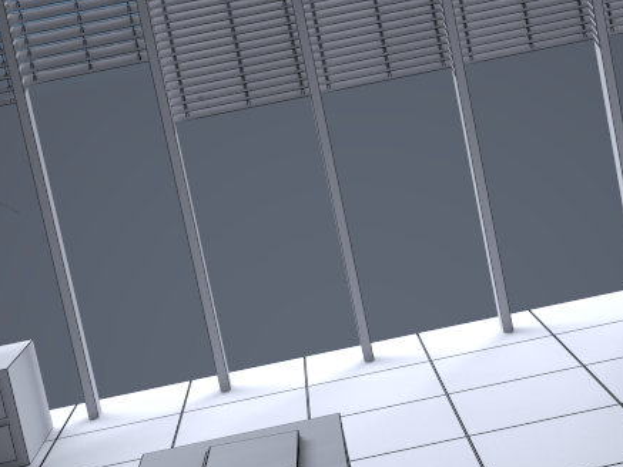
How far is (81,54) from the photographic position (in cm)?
613

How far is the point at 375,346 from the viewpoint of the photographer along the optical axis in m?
6.50

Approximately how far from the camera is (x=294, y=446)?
3.77 m

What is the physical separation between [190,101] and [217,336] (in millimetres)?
1161

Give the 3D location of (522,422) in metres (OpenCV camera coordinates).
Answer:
(0.81, 0.73, 4.84)

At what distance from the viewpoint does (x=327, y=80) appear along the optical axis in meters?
6.17

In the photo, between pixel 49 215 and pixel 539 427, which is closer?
pixel 539 427

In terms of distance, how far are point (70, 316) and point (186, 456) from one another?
234 cm

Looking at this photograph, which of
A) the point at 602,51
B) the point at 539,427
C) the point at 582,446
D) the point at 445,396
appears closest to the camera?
the point at 582,446

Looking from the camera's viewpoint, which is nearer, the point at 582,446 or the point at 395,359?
the point at 582,446

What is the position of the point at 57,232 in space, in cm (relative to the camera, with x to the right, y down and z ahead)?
(-123, -1, 614)

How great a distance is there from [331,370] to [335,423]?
2.21 metres

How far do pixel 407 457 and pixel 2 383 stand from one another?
6.41ft

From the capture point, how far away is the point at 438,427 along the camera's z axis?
4.99 meters

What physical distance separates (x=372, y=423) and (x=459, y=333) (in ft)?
4.30

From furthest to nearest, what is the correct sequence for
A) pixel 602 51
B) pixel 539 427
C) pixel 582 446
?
pixel 602 51 > pixel 539 427 > pixel 582 446

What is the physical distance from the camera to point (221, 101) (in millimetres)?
6166

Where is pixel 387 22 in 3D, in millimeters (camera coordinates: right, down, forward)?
(371, -1038, 6120)

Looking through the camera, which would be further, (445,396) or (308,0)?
(308,0)

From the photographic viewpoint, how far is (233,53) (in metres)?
6.15

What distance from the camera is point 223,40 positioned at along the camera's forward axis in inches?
241

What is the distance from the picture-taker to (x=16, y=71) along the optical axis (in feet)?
19.7

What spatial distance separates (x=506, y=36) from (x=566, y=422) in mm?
2207
